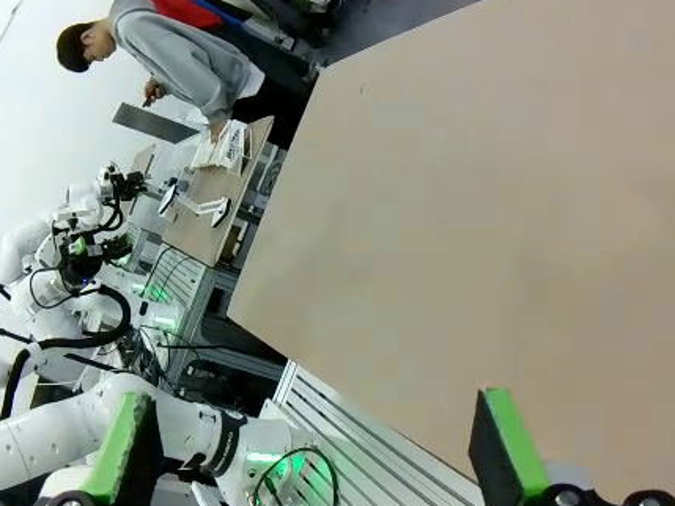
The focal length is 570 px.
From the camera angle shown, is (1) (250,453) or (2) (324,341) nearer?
(2) (324,341)

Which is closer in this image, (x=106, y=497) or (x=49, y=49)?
(x=106, y=497)

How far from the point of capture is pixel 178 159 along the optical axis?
10.143 feet

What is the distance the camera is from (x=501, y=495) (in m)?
0.11

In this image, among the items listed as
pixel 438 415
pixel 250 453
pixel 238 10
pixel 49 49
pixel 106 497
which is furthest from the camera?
pixel 238 10

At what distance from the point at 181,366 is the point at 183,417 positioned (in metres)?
1.22

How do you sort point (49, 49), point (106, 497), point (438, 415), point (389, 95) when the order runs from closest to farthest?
point (106, 497), point (438, 415), point (389, 95), point (49, 49)

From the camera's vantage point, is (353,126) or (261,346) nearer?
(353,126)

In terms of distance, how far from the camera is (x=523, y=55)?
0.65 metres

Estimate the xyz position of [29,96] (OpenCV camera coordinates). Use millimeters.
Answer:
(-2122, -1079, 3409)

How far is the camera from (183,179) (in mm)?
2955

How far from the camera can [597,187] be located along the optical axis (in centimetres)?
48.7

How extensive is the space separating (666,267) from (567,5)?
14.36 inches

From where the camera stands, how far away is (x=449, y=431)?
1.780 ft

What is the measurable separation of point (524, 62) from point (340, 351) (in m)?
0.45

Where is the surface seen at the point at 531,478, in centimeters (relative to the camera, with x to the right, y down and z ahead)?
(3.7, 4.3, 9.8)

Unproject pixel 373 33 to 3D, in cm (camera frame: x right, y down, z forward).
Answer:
(24.8, -142.6, 350.3)

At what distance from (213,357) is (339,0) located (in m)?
3.44

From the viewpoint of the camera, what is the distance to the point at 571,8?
58.9 centimetres

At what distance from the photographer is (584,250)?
0.48 metres

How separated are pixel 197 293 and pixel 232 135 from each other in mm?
681

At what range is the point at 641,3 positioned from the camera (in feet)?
1.62

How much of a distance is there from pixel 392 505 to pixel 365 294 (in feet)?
1.02
